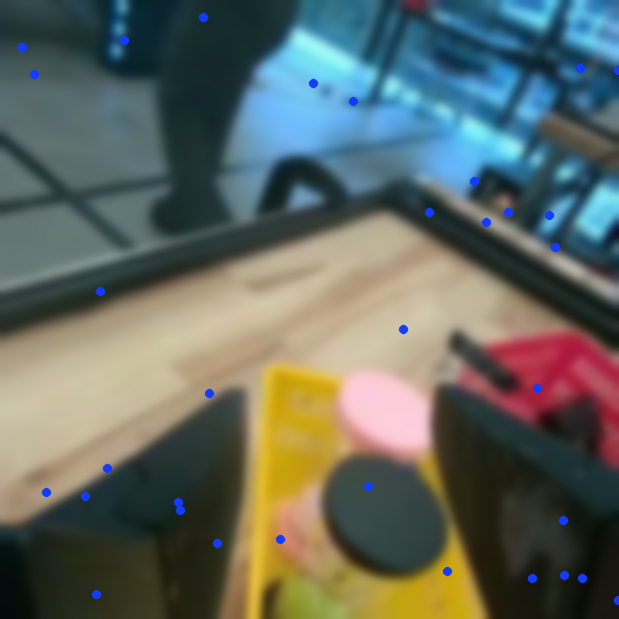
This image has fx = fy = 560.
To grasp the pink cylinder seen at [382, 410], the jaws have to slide right.
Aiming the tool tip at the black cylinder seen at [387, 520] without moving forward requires 0.8 inches to the right and 3.0 inches down.
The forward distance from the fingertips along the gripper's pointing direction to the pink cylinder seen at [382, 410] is 4.3 inches.
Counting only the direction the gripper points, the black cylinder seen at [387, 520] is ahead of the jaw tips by 2.3 inches.
